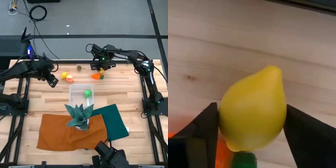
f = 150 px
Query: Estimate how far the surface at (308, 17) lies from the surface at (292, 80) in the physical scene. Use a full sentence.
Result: The distance from the surface at (292, 80) to the surface at (308, 17) is 45 millimeters.
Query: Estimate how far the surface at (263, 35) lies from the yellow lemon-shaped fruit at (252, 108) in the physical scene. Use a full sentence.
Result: The distance from the yellow lemon-shaped fruit at (252, 108) to the surface at (263, 35) is 54 millimeters.
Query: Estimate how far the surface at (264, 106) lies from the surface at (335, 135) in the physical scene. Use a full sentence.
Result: The distance from the surface at (335, 135) to the surface at (264, 106) is 36 millimeters.
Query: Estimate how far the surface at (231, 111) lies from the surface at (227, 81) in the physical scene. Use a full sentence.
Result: The distance from the surface at (227, 81) to the surface at (231, 111) is 36 millimeters.
